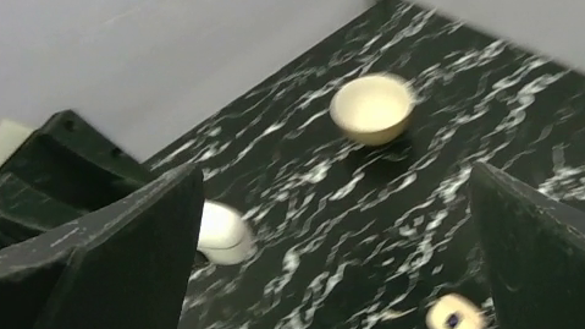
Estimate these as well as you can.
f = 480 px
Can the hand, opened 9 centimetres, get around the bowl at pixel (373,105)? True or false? false
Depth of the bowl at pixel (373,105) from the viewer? The bowl at pixel (373,105) sits about 72.4 centimetres away.
